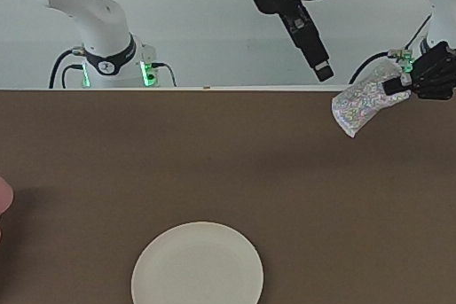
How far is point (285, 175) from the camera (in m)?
1.104
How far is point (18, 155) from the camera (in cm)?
112.1
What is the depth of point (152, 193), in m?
1.072
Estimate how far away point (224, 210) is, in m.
1.052
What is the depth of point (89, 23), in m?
1.188
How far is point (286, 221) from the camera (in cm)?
104.2
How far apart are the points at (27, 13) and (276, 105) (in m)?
1.059
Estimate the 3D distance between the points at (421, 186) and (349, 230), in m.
0.189
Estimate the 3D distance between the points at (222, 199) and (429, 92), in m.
0.459
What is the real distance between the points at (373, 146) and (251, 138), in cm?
25.9
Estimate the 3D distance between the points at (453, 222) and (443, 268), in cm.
10.7
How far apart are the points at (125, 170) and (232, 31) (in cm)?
93.2
